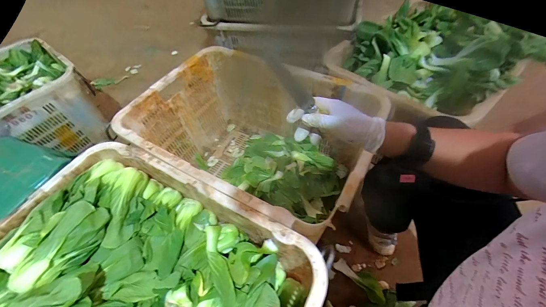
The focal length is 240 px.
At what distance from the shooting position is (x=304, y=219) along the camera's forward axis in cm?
72.4

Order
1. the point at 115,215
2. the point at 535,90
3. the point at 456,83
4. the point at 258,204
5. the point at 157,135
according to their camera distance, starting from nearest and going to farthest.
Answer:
the point at 258,204 < the point at 115,215 < the point at 456,83 < the point at 157,135 < the point at 535,90

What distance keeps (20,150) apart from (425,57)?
1.261 m

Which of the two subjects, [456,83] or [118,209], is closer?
[118,209]

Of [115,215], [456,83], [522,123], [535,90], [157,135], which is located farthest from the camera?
[522,123]

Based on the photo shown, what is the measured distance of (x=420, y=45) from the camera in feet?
2.412

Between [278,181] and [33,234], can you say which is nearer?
[33,234]

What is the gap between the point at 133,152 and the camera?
59.6 cm

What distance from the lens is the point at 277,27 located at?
82.5 centimetres

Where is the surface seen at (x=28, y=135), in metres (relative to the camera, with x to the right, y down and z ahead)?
(-0.852, -0.061, 0.827)

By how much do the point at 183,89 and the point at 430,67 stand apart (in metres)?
0.787

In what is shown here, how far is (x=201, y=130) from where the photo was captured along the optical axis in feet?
3.172

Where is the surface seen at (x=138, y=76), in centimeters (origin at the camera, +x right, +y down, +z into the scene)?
(-80.0, -46.1, 141.3)

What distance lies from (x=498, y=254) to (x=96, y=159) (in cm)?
79.3

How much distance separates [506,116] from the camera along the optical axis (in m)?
0.950

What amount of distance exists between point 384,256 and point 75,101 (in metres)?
1.204

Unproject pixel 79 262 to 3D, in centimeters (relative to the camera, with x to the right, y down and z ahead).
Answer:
(-41.8, 23.6, 51.5)

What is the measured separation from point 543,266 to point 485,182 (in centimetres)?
17.2

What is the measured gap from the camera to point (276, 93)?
2.896 feet

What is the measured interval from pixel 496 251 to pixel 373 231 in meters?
0.469

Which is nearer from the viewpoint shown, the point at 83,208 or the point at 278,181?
the point at 83,208

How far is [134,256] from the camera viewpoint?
0.527 meters

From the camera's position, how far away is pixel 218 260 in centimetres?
53.0
